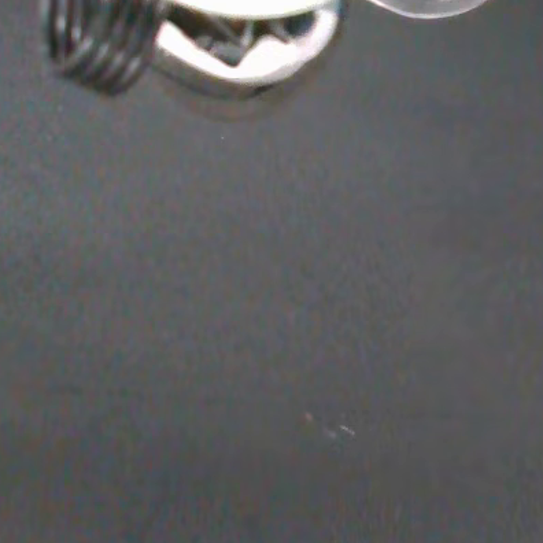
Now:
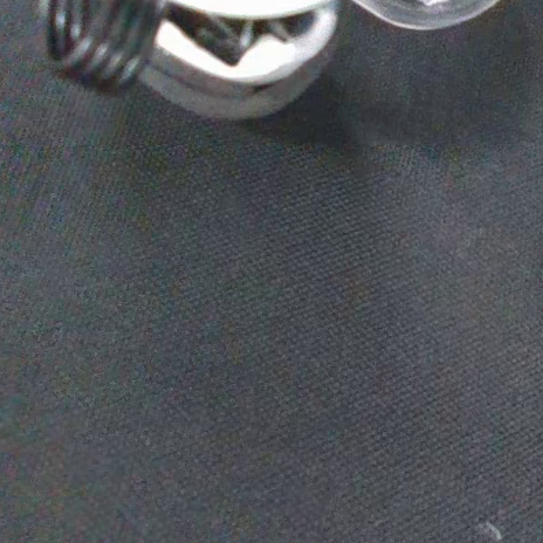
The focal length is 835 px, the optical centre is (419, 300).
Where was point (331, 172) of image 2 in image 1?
[239, 290]
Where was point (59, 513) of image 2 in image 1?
[152, 423]
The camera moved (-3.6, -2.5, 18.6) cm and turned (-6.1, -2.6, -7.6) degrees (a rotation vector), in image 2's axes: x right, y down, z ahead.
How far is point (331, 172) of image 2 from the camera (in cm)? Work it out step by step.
Match in image 1: (239, 290)
Lens distortion: small
With the camera's turn undone = (239, 290) rotated by (6.1, 2.6, 7.6) degrees = (286, 180)
Parallax in x = 286 - 331 = -45 px
Pixels from centre = 286 - 419 = -133 px
Depth = (focal length * move right - pixels from centre * move ahead) / parallax = (835 * (-3.6) - (-133) * 18.6) / (-45) = (-3006 - (-2473.8)) / (-45) = -532.2 / (-45) = 11.8 cm
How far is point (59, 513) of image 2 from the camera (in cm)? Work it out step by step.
Match in image 1: (152, 423)
Lens distortion: small
With the camera's turn undone = (152, 423) rotated by (6.1, 2.6, 7.6) degrees = (187, 299)
Parallax in y = 299 - 513 = -214 px
Pixels from centre = 299 - 300 = -1 px
Depth = (focal length * move down - pixels from centre * move ahead) / parallax = (835 * (-2.5) - (-1) * 18.6) / (-214) = (-2087.5 - (-18.6)) / (-214) = -2068.9 / (-214) = 9.7 cm
